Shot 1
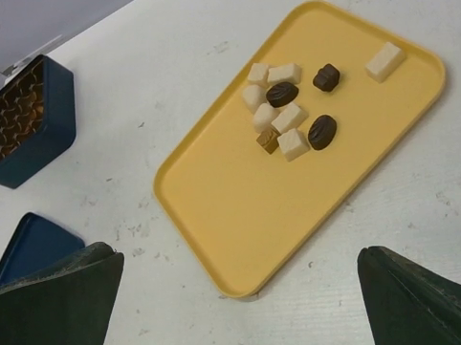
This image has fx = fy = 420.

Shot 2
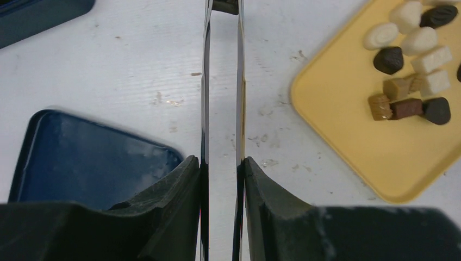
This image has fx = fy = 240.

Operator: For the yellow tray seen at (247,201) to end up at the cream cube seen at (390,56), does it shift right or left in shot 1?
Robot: right
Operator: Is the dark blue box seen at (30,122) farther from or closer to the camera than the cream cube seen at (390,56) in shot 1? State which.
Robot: farther
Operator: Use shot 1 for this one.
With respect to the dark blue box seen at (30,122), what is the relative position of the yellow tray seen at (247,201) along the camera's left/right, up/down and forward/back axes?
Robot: 36.9 cm to the right, 13.5 cm down, 25.1 cm back
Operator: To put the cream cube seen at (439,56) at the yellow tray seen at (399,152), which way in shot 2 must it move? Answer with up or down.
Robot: down
